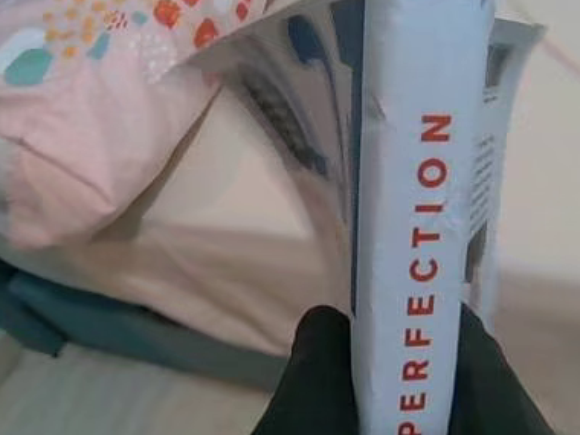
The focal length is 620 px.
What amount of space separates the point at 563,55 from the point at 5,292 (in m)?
0.880

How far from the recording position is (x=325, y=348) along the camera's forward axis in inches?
3.09

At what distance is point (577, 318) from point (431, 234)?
468mm

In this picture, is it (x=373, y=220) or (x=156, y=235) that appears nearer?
(x=373, y=220)

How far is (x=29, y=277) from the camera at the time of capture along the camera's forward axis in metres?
0.963

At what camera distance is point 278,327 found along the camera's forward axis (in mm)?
695

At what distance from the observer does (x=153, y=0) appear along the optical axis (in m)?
0.703

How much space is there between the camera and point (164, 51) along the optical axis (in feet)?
2.275

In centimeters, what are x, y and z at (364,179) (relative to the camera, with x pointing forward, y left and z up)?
(6.5, -0.8, 0.4)

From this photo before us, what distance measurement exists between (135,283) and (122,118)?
20.7cm

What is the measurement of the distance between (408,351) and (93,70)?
649 millimetres

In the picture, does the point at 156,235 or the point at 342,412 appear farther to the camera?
the point at 156,235

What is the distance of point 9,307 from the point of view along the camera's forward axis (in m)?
1.051

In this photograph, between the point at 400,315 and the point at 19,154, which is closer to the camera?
the point at 400,315

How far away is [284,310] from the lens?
666 millimetres

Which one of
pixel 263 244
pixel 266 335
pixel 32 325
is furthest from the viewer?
pixel 32 325

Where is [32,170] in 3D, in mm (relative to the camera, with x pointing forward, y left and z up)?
(637, 252, 46)

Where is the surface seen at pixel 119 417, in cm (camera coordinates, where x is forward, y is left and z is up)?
(106.7, 28.9, -34.2)

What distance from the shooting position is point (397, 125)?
62 millimetres

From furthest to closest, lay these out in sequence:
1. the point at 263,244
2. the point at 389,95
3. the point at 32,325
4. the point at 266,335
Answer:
the point at 32,325
the point at 266,335
the point at 263,244
the point at 389,95

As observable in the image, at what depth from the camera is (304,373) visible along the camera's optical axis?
0.247 feet

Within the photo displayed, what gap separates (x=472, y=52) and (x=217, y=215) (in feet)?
1.941

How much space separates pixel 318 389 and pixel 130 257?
678 millimetres
